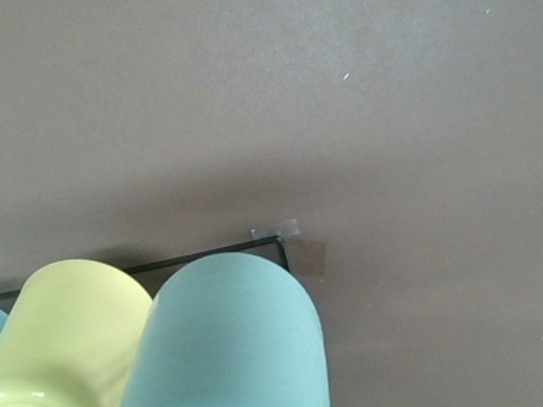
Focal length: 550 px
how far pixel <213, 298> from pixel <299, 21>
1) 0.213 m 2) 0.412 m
1)
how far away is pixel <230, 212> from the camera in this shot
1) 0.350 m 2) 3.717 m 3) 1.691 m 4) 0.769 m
1)
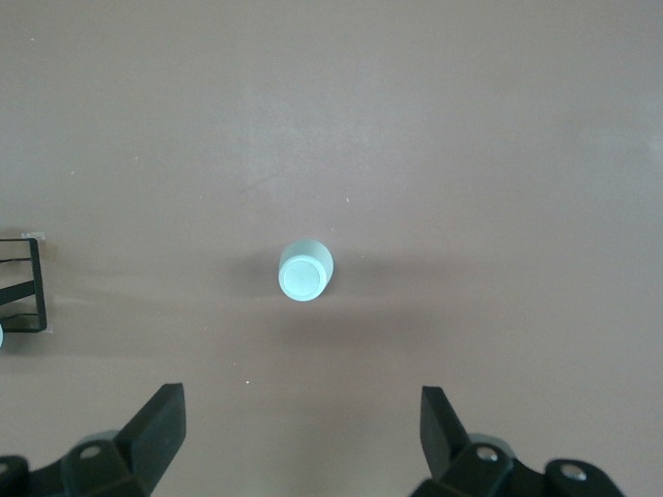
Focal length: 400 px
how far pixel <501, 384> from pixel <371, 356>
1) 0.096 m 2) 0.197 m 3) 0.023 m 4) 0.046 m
2)
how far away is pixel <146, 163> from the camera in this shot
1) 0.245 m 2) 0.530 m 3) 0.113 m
2)
